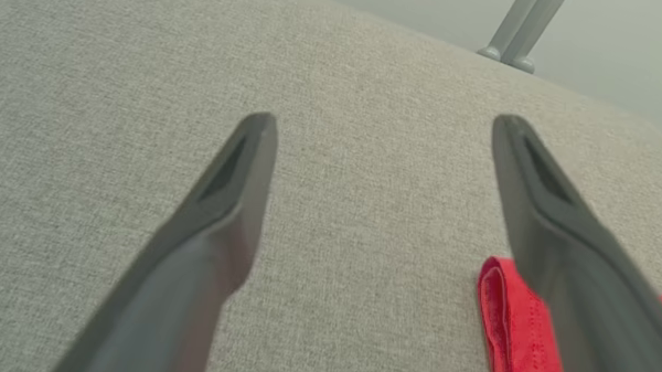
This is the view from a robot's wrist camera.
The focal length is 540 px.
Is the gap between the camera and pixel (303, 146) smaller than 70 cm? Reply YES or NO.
YES
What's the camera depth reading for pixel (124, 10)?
Approximately 33.4 cm
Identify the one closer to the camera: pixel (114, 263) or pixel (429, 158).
Pixel (114, 263)
